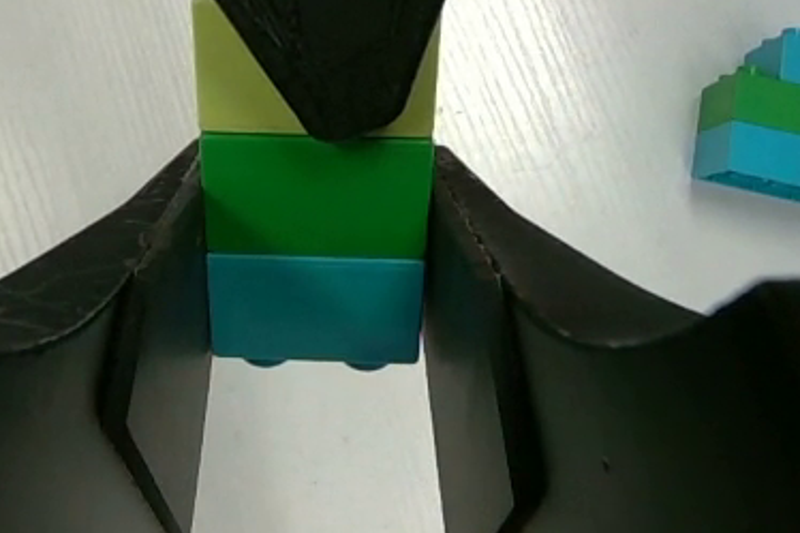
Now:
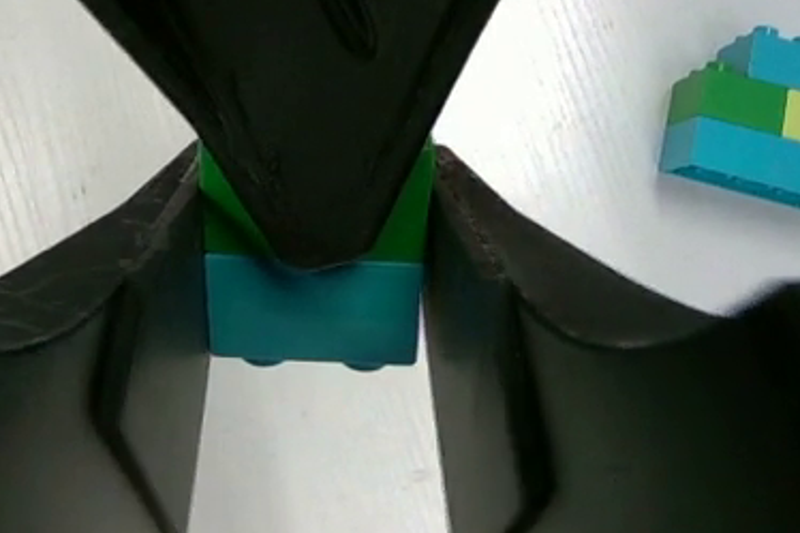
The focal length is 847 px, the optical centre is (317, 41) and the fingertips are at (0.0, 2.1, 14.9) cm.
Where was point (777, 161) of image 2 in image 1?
out of view
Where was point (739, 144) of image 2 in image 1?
[773, 147]
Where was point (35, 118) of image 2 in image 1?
[57, 145]
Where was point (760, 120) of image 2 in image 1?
[794, 123]
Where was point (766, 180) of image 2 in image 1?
out of view
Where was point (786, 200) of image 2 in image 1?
out of view
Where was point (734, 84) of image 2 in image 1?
[766, 87]
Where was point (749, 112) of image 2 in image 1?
[782, 114]
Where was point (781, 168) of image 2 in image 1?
out of view
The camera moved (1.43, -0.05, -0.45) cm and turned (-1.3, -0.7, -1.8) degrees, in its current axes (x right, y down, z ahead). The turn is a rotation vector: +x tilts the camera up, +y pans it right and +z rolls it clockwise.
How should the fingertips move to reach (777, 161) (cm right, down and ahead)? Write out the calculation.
Match in image 1: out of view, so can't triangulate
Depth ≈ 30.8 cm
Right of the camera ≈ 16.9 cm
Down from the camera ≈ 4.4 cm
Offset = (right, down, depth) - fingertips = (16.9, 4.4, 30.8) - (0.0, 2.1, 14.9) = (16.9, 2.3, 15.9) cm
Is that point where the fingertips would close? no
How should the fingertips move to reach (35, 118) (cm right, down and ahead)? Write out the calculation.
Match in image 1: (57, 145)
Lens distortion: small
With the camera's turn undone = (57, 145) rotated by (1.3, 0.7, 1.8) degrees = (66, 117)
Shift in x = 66 - 35 = 31 px
Pixels from centre = 66 - 317 = -251 px
Depth = (focal length · move right - pixels from centre · move ahead) / shift = (847 · 1.43 - (-251) · (-0.45)) / 31 = (1211.21 - 112.95) / 31 = 1098.26 / 31 = 35.4 cm
Right of the camera = (x - centre x) · depth / focal length = (35 - 317) · 35.4 / 847 = -11.8 cm
Down from the camera = (y - centre y) · depth / focal length = (118 - 41) · 35.4 / 847 = 3.2 cm
Offset = (right, down, depth) - fingertips = (-11.8, 3.2, 35.4) - (0.0, 2.1, 14.9) = (-11.8, 1.1, 20.5) cm
Is that point where the fingertips would close? no
